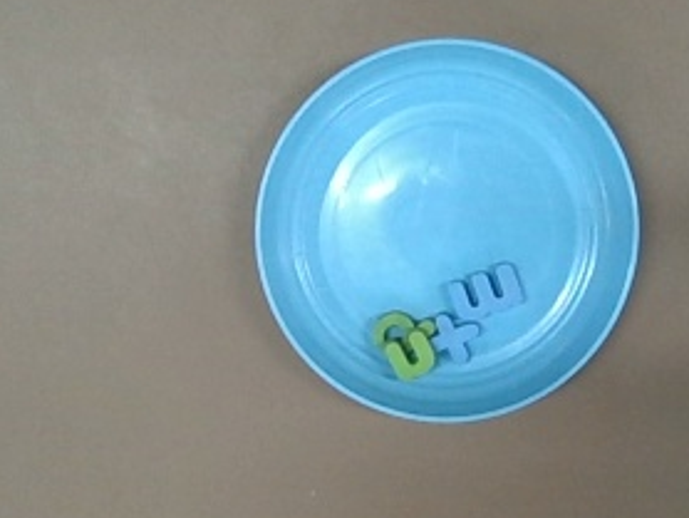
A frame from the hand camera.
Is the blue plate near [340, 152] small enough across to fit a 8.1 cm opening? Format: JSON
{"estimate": false}

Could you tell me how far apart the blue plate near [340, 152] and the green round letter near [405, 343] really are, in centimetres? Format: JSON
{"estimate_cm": 10.8}

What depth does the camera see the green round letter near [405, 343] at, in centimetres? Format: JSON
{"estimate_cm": 52.6}

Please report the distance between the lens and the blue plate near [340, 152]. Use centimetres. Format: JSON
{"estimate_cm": 51.4}

